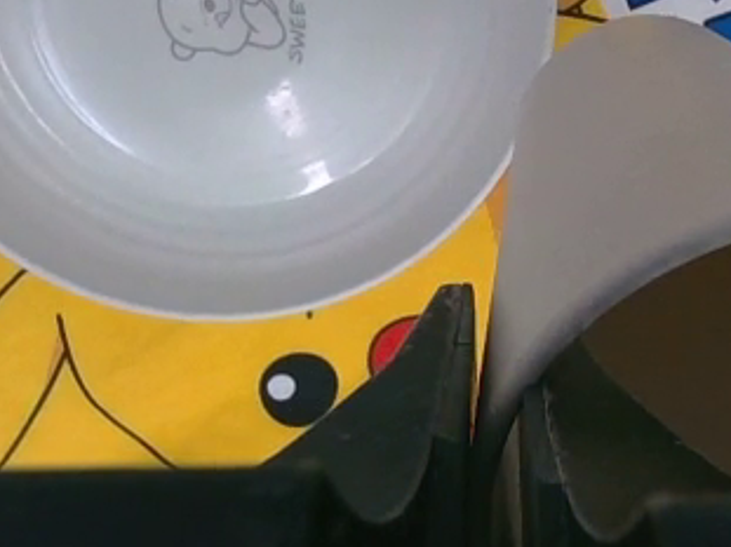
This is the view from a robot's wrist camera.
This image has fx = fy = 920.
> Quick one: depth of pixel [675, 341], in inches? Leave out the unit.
7.0
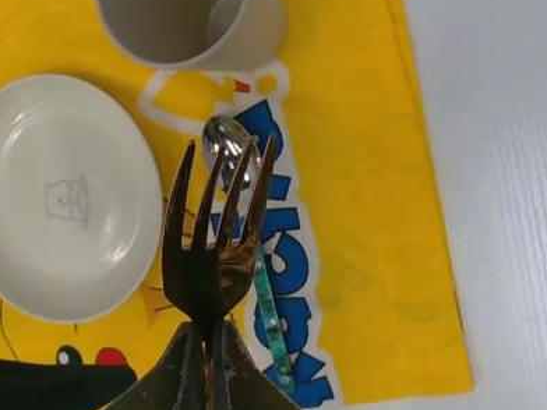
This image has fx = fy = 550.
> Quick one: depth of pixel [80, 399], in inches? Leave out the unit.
8.1
